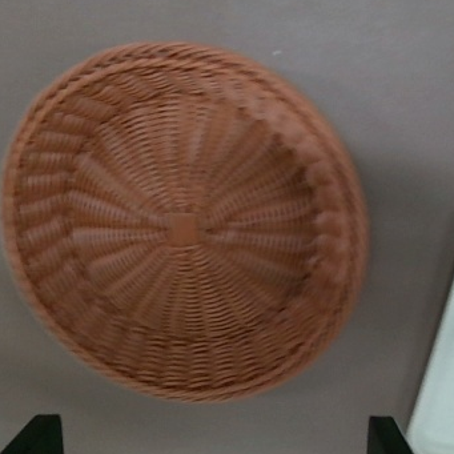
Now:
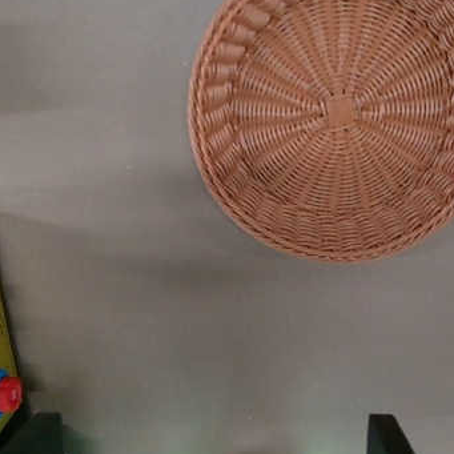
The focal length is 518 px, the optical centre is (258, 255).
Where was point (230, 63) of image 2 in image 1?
[62, 152]
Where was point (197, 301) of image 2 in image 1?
[21, 392]
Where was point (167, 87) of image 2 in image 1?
[3, 159]
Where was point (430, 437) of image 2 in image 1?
out of view
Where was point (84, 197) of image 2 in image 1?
out of view
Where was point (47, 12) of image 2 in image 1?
out of view
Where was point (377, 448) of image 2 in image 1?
on the gripper
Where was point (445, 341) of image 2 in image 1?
out of view
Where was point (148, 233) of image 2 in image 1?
out of view
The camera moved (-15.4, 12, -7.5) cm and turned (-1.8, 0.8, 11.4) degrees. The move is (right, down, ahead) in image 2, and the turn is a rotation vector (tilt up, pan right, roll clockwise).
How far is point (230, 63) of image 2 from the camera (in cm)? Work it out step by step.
In image 1: (62, 152)
Lens distortion: small
Without the rotation = (62, 152) rotated by (1.8, -0.8, -11.4) degrees = (34, 177)
Parallax in x = 34 − 230 = -196 px
Pixels from centre = 34 − 258 = -224 px
Depth = (focal length × move right − pixels from centre × move ahead) / parallax = (518 × (-15.4) − (-224) × (-7.5)) / (-196) = (-7977.2 − 1680) / (-196) = -9657.2 / (-196) = 49.3 cm
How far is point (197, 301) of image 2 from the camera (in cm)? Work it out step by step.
In image 1: (21, 392)
Lens distortion: small
Without the rotation = (21, 392) rotated by (1.8, -0.8, -11.4) degrees = (45, 420)
Parallax in x = 45 − 197 = -152 px
Pixels from centre = 45 − 258 = -213 px
Depth = (focal length × move right − pixels from centre × move ahead) / parallax = (518 × (-15.4) − (-213) × (-7.5)) / (-152) = (-7977.2 − 1597.5) / (-152) = -9574.7 / (-152) = 63.0 cm
